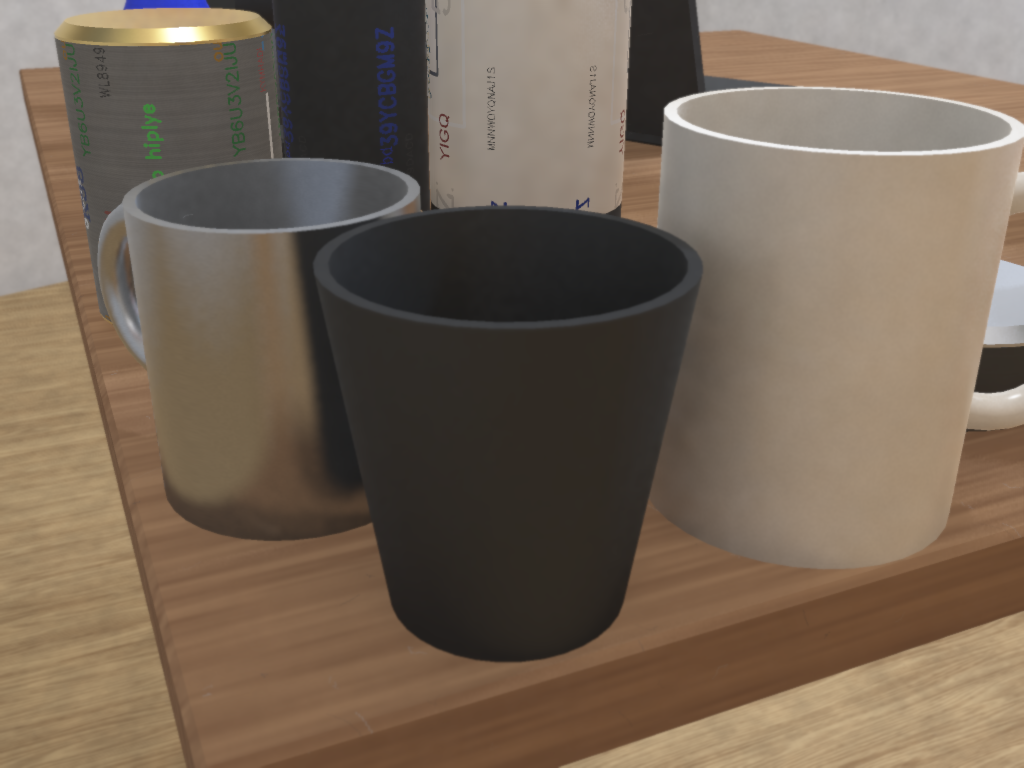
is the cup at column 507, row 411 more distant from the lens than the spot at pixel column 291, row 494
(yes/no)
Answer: no
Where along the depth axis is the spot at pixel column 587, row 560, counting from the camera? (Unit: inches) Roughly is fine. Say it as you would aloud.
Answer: nine inches
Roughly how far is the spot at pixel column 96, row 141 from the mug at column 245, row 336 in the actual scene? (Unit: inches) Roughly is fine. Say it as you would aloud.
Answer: six inches
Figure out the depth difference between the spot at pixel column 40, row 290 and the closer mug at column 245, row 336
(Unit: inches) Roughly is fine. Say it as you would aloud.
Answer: one hundred sixteen inches
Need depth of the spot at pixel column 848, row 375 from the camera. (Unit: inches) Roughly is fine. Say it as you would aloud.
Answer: ten inches
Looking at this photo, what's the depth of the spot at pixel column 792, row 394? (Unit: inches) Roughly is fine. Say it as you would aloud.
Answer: ten inches
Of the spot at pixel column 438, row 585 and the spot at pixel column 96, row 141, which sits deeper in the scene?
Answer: the spot at pixel column 96, row 141
